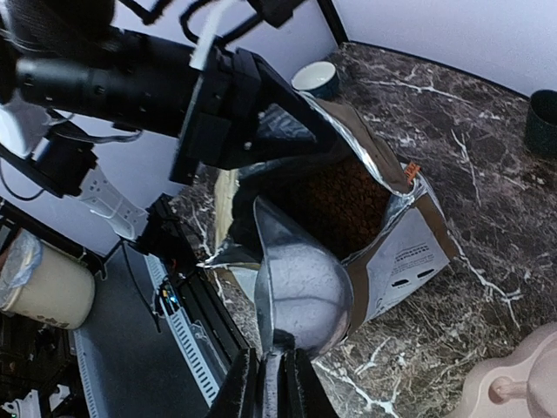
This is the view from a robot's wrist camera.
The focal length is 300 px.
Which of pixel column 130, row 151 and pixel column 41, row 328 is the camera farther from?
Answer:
Probably pixel column 41, row 328.
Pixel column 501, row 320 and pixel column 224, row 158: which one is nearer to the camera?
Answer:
Pixel column 224, row 158 is nearer the lens.
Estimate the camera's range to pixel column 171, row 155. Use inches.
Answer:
Approximately 30.4 inches.
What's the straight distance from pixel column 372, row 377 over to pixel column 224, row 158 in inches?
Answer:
~14.2 inches
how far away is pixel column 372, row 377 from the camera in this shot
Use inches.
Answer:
I'd estimate 13.8 inches.
